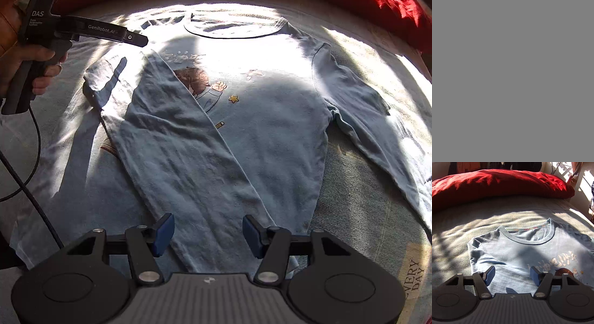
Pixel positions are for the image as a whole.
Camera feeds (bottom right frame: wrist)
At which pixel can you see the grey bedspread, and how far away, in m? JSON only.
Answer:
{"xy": [451, 236], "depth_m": 0.249}

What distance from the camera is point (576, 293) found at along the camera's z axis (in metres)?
0.048

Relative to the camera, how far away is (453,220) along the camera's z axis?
0.998 feet

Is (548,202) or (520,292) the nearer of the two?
(520,292)

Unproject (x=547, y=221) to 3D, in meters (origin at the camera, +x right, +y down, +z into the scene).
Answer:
(0.130, -0.081, 0.330)

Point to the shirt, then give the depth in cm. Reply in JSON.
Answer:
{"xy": [526, 251], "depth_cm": 23.0}

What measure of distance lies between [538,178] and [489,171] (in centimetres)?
36.4

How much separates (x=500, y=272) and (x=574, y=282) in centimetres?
14.9

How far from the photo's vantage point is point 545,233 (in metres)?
0.288

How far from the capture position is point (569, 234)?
305mm

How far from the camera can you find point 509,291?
159 millimetres

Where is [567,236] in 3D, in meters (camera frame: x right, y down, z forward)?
(0.194, -0.026, 0.292)

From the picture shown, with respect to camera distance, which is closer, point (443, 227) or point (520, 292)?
point (520, 292)

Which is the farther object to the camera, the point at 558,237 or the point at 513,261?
the point at 558,237

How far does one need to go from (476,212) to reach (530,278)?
317mm

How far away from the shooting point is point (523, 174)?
0.514 m

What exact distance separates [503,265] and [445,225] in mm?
276

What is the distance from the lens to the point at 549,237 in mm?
273

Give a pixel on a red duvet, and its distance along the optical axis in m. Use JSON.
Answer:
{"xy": [488, 185], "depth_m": 0.382}

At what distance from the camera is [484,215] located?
33.7 centimetres
